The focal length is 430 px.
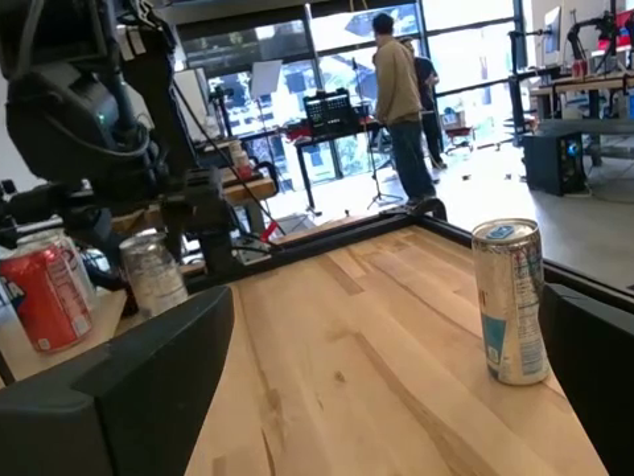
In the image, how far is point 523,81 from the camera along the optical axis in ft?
13.185

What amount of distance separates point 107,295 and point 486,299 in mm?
577

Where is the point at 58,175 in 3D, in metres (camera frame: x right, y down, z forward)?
(-0.187, -0.046, 0.329)

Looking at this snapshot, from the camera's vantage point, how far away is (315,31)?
13.785 ft

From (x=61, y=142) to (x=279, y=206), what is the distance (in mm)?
3534

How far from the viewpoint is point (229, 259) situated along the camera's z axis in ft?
2.471

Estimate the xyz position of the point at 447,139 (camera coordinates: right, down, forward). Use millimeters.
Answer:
(1390, -1048, 4469)

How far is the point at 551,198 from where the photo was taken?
3222 mm

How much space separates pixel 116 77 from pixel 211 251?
40.8cm

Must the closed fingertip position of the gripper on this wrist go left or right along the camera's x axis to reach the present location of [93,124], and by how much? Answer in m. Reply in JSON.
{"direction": "left", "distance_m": 0.179}

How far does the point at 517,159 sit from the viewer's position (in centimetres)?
414.5

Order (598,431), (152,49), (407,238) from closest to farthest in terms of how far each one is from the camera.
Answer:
(598,431), (152,49), (407,238)

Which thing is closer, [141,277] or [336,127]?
[141,277]

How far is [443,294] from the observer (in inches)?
21.13

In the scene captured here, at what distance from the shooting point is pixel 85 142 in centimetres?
32.3

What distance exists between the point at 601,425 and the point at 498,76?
4989 millimetres

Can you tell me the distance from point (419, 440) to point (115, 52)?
0.389m

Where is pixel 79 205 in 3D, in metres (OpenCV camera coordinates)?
(-0.227, -0.031, 0.433)

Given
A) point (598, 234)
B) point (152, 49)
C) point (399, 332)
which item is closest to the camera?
point (399, 332)

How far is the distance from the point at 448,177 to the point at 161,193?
4.120 m

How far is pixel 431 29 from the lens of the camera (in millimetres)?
4235

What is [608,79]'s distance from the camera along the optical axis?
8.348 ft

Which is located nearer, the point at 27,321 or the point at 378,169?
the point at 27,321

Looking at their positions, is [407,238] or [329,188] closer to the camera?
[407,238]

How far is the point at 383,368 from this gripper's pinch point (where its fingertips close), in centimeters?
33.9

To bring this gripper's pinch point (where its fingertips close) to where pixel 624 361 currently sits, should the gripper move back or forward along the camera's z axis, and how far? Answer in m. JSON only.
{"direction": "back", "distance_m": 0.036}

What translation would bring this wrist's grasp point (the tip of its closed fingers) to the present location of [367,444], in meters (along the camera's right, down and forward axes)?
(0.021, 0.145, 0.229)
